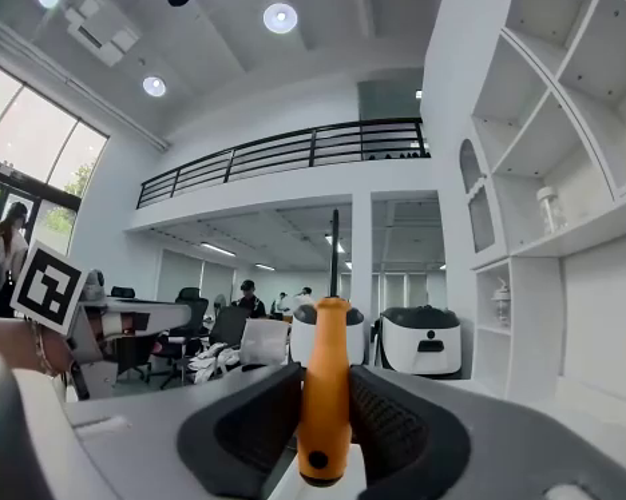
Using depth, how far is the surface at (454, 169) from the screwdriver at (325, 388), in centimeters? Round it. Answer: 193 cm
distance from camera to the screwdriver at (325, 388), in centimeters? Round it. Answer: 9 cm
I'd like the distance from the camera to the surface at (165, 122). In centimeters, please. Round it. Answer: 431 cm
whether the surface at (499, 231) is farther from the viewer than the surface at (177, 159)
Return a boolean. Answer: false
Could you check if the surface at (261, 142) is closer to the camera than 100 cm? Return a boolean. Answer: false
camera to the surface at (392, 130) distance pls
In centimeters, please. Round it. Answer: 251 cm
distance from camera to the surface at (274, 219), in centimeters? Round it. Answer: 349 cm
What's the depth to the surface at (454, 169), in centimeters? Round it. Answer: 143 cm
